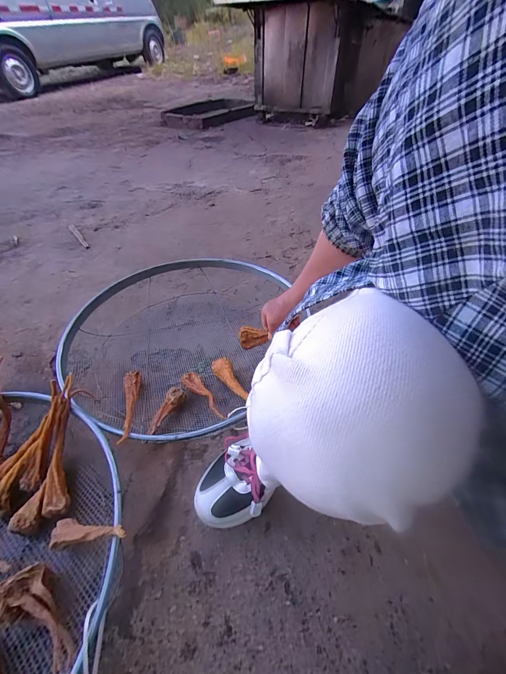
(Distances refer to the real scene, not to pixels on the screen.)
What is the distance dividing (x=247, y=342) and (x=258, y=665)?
0.463m

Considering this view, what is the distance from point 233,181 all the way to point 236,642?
1.753 meters

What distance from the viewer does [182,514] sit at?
0.452 m

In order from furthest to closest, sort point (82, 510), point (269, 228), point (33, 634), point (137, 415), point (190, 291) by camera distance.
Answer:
point (269, 228) > point (190, 291) > point (137, 415) > point (82, 510) > point (33, 634)

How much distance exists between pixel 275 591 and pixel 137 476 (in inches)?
10.53

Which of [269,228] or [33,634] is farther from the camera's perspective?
[269,228]

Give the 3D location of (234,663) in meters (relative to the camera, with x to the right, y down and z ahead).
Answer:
(-0.022, 0.394, 0.354)

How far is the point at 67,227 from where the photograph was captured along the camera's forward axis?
4.028 feet

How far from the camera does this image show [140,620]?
14.55 inches

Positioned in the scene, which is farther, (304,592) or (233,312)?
(233,312)

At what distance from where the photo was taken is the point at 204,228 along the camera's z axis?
119.8cm

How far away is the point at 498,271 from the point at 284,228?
3.827 ft

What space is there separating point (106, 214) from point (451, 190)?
5.006 ft

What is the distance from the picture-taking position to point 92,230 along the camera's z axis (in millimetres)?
1231

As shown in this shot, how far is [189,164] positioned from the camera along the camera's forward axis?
6.283 ft

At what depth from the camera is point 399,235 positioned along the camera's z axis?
0.439ft

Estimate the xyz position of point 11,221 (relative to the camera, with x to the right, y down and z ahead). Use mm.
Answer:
(-1078, -514, 1311)

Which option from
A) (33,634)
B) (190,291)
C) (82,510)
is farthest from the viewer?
(190,291)

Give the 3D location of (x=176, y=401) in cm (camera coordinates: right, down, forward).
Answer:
(-14.6, 12.3, 55.6)

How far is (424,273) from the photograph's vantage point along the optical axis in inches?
5.17

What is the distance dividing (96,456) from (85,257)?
835 mm

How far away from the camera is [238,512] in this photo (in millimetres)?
420

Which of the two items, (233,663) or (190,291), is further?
(190,291)
